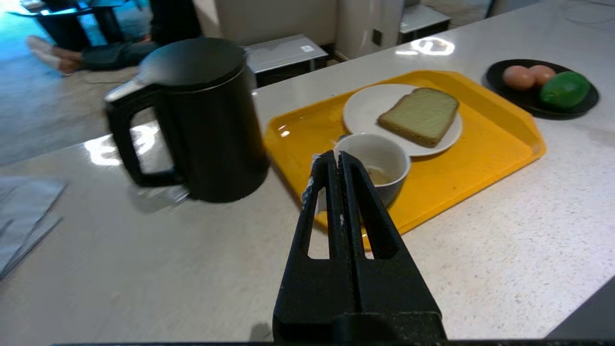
**Question:** Is it the surface at (259, 64) or the surface at (511, 79) that's closer to the camera?
1. the surface at (259, 64)
2. the surface at (511, 79)
**Answer:** 2

**Question:** closer to camera: the surface at (441, 262) or the surface at (587, 37)?
1. the surface at (587, 37)
2. the surface at (441, 262)
**Answer:** 2

**Question:** Looking at this photo, what's the depth of the surface at (392, 197)?
1. 41.6 centimetres
2. 59.3 centimetres
**Answer:** 1

**Question:** Order the surface at (566, 108) and the surface at (116, 242) by distance to the camera: which is closest?
1. the surface at (116, 242)
2. the surface at (566, 108)
**Answer:** 1

**Question:** Estimate the distance that separates the surface at (259, 64) and the surface at (116, 242).
1. 283.5 centimetres
2. 167.7 centimetres
3. 479.1 centimetres
**Answer:** 2

